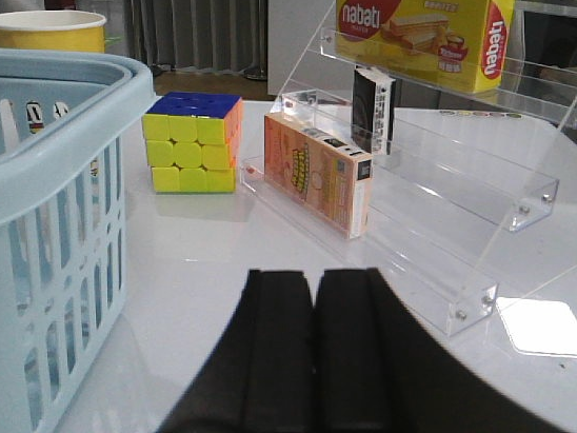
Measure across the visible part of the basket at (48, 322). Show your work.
Real span ≈ 22.6 cm
Edge pixels: (62, 55), (62, 413)
Span in pixels = 413 − 55 = 358 px
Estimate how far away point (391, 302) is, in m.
0.099
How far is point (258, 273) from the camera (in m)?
0.112
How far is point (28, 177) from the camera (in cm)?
19.9
